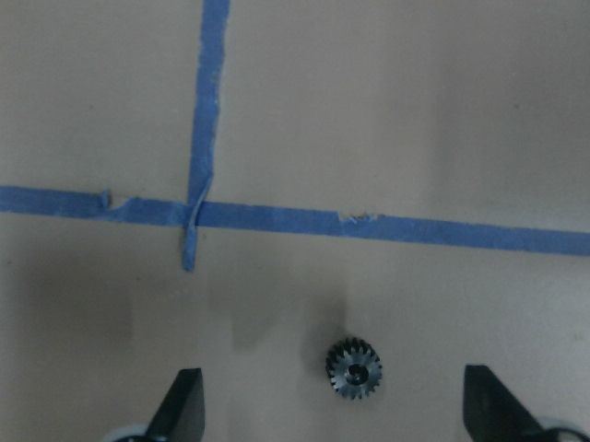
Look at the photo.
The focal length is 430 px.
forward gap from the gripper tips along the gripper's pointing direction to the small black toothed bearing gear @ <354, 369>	0.5 cm
